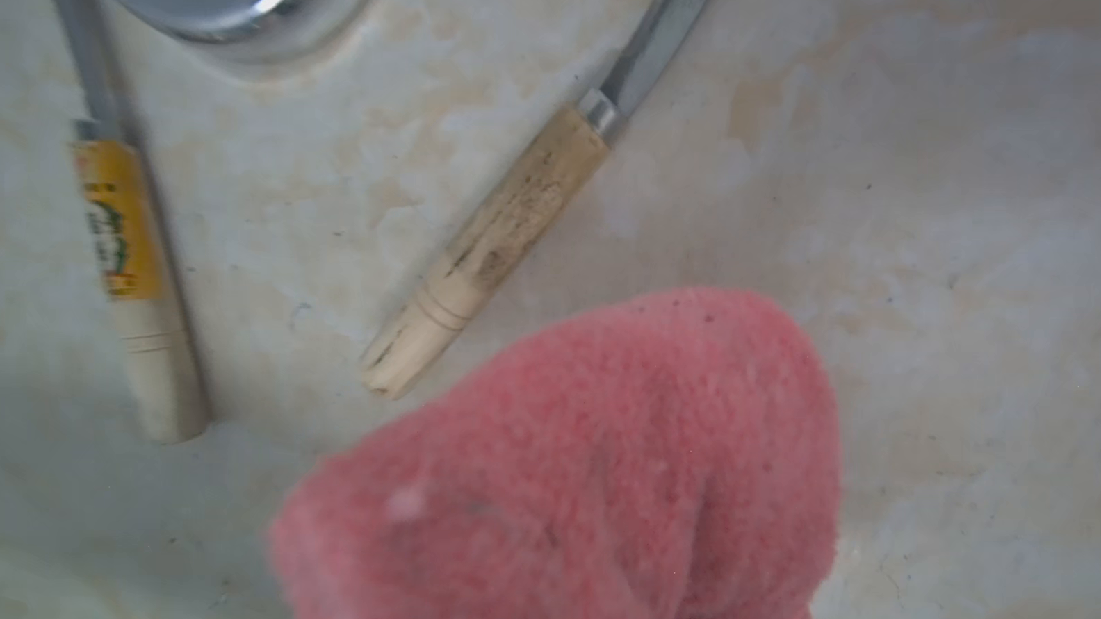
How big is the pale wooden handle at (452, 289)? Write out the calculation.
Actual span ≈ 13.1 cm
Endpoints: (372, 387), (589, 125)
Span in the image = √((589 - 372)² + (387 - 125)²) = 340 px
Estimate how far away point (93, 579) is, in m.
0.320
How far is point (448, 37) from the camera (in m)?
0.171
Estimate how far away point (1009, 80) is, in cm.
13.5
